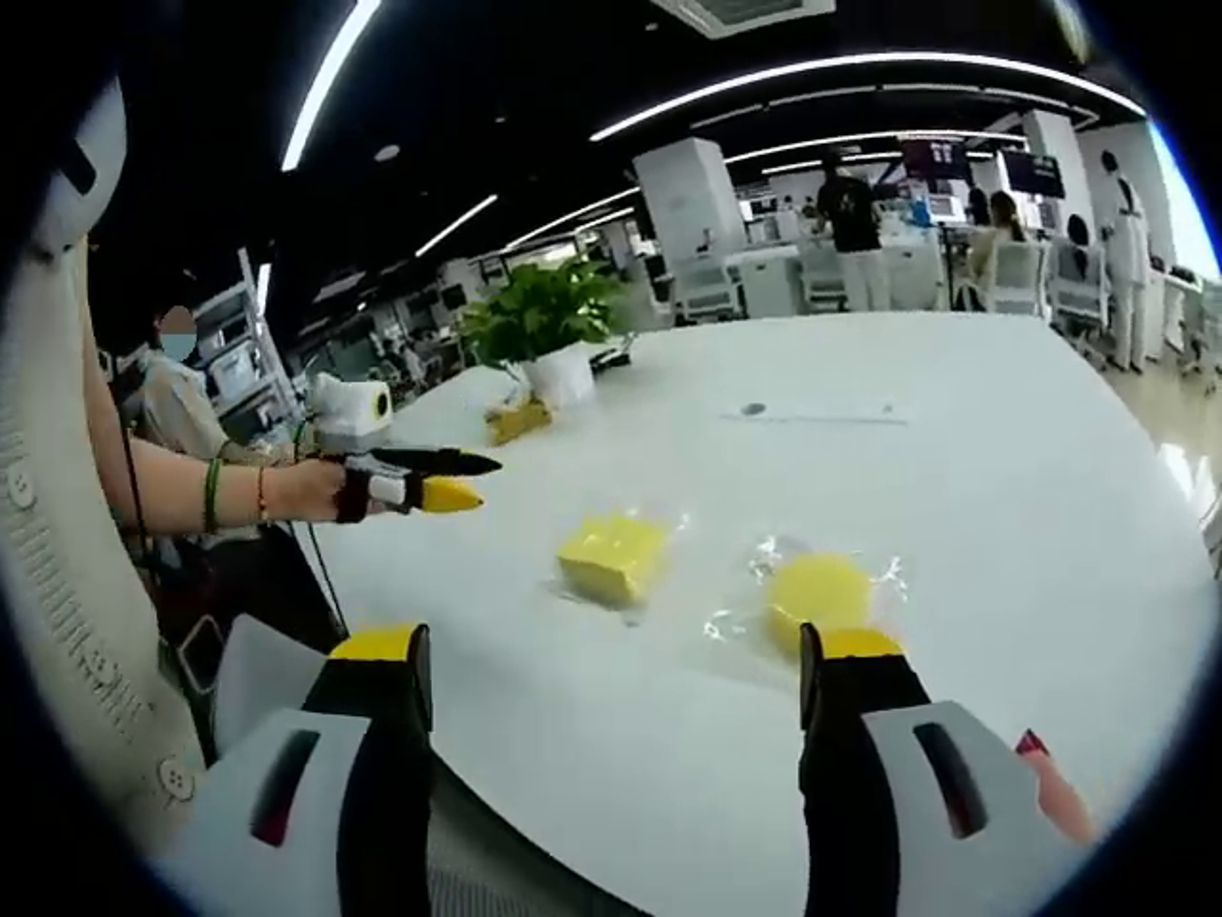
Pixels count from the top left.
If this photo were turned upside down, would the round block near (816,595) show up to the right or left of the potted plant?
left
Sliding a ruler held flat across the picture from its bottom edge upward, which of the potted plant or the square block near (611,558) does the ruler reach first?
the square block
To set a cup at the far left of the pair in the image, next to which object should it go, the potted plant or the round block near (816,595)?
the potted plant
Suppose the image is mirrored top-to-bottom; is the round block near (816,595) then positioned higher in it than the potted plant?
yes
